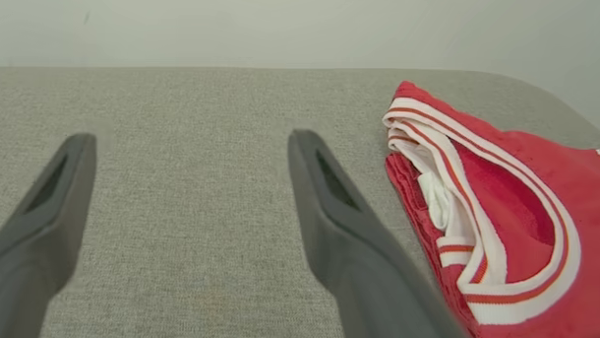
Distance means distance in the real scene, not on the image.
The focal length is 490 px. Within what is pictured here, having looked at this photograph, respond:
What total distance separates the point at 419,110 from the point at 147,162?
182 mm

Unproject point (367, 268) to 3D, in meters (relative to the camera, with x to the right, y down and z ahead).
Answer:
(0.010, 0.015, 0.080)

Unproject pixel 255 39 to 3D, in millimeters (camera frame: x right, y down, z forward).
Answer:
(-60, -173, 630)

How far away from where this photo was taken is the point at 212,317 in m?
0.23

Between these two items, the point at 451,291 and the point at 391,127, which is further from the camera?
the point at 391,127

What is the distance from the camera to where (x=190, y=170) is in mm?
307

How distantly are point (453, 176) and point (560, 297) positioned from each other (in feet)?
0.26

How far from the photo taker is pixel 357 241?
8.4 cm

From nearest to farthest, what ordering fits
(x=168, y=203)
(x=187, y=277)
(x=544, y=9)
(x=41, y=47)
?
(x=187, y=277)
(x=168, y=203)
(x=41, y=47)
(x=544, y=9)

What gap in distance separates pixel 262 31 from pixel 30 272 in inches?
23.14

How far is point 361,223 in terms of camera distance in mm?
87

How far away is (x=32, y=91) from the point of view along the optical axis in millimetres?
383

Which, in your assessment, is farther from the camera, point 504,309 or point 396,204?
point 396,204

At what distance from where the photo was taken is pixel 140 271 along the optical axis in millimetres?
241

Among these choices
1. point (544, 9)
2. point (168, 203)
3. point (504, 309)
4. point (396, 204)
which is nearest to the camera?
point (504, 309)

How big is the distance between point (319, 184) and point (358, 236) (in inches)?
0.60

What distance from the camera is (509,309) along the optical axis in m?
0.22

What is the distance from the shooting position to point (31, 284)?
0.07 metres

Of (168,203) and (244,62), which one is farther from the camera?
(244,62)

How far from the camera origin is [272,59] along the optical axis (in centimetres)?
64.8

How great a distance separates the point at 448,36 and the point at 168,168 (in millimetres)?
484

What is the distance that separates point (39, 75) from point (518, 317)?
415 mm

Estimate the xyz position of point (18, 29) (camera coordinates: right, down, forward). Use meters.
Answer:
(-0.374, -0.187, 0.574)
